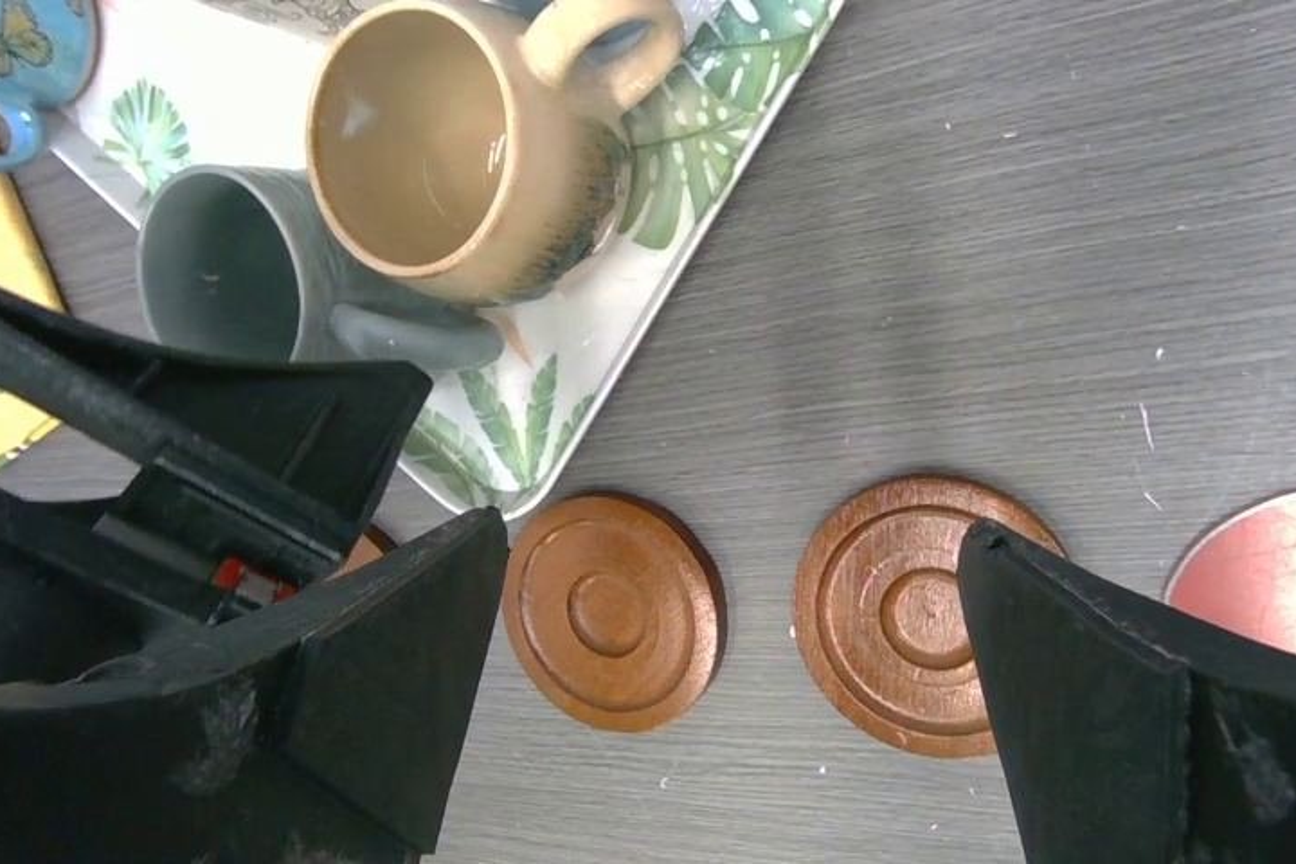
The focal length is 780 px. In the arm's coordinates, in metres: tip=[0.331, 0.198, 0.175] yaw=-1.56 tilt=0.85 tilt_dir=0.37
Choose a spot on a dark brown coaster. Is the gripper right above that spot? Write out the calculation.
Dark brown coaster: pixel (882, 638)
Spot straight below the gripper: (890, 450)
Error right in the picture ≈ -0.001 m
Error up in the picture ≈ -0.073 m
Picture right, in the arm's axes = (cos(yaw), sin(yaw)) = (cos(-1.56), sin(-1.56)) = (0.011, -1.000)
Picture up, in the arm's axes = (-sin(yaw), cos(yaw)) = (1.000, 0.011)
Move = error right × picture right + error up × picture up = -0.001 × (0.011, -1.000) + (-0.073) × (1.000, 0.011) = (-0.073, 0.000) m
Target = tip + move = (0.331, 0.198) + (-0.073, 0.000) = (0.258, 0.198) m
Distance to move = √((-0.073)² + 0.000²) = 0.073 m
Lined up (within 0.02 m)? 0.073 ≥ 0.02, so no
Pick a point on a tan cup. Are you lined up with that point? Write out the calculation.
Tan cup: pixel (468, 153)
Spot straight below the gripper: (890, 450)
Error right in the picture ≈ -0.155 m
Error up in the picture ≈ 0.114 m
Picture right, in the arm's axes = (cos(yaw), sin(yaw)) = (cos(-1.56), sin(-1.56)) = (0.011, -1.000)
Picture up, in the arm's axes = (-sin(yaw), cos(yaw)) = (1.000, 0.011)
Move = error right × picture right + error up × picture up = -0.155 × (0.011, -1.000) + 0.114 × (1.000, 0.011) = (0.112, 0.156) m
Target = tip + move = (0.331, 0.198) + (0.112, 0.156) = (0.443, 0.354) m
Distance to move = √(0.112² + 0.156²) = 0.192 m
Lined up (within 0.02 m)? 0.192 ≥ 0.02, so no
